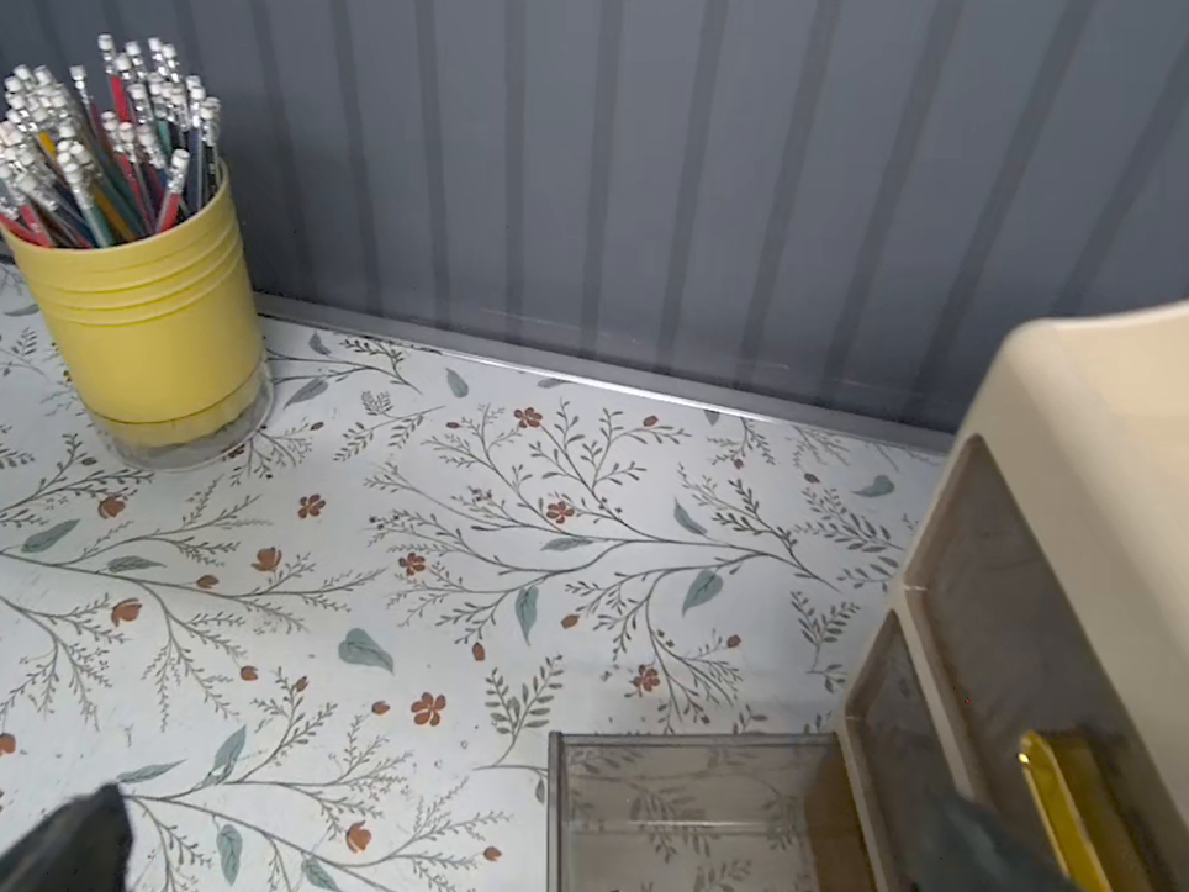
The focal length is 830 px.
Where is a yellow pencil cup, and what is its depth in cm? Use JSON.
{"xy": [143, 307], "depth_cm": 42.8}
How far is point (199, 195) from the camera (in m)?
0.441
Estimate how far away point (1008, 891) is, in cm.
8.2
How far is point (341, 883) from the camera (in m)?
0.351
